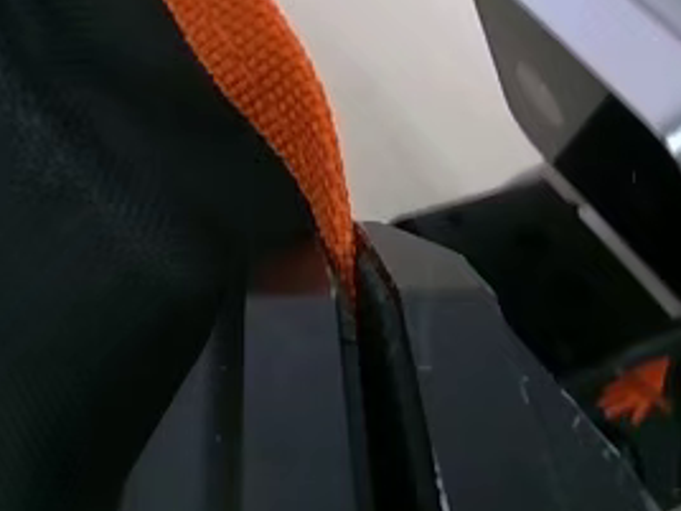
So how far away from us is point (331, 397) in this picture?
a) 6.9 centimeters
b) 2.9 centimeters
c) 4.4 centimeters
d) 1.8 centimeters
a)

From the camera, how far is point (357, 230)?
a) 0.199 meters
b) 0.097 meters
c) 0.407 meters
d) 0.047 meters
b)

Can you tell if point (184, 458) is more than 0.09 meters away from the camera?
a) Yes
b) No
b)

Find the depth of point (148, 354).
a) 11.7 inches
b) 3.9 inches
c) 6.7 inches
b)

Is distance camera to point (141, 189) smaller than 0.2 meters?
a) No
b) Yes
b)

